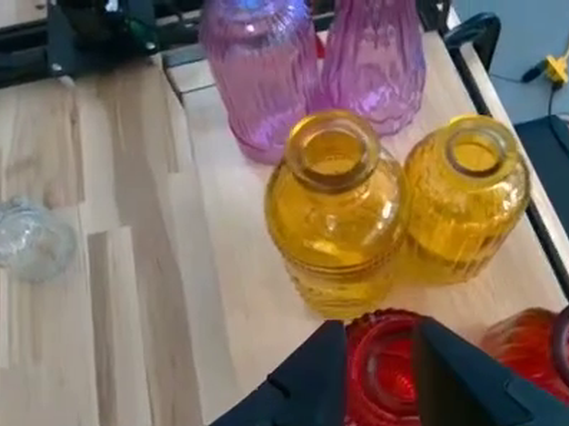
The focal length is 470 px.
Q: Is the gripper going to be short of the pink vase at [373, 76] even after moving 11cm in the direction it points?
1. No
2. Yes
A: 2
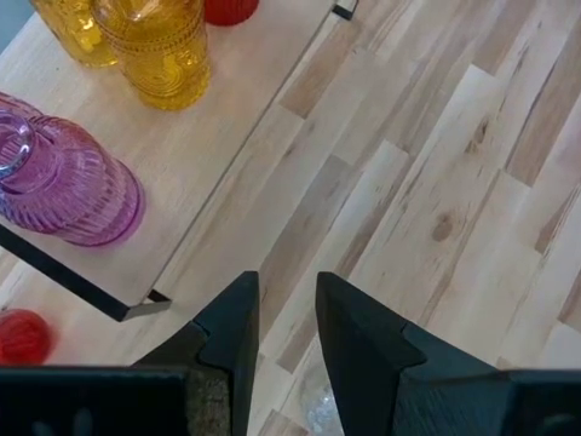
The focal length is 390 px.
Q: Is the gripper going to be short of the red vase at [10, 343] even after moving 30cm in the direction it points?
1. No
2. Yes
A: 1
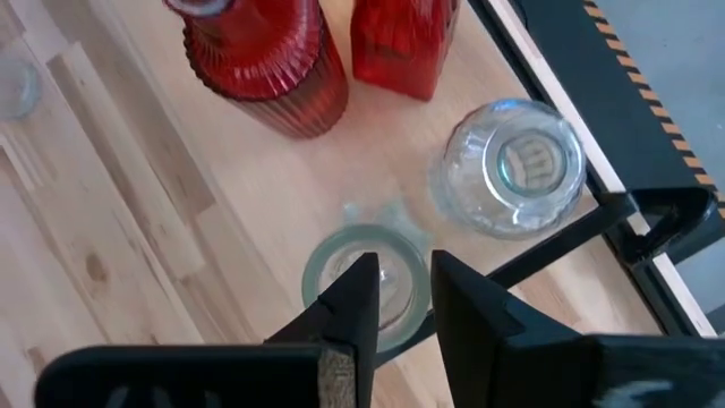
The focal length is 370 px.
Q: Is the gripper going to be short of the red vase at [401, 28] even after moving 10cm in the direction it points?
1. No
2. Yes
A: 1
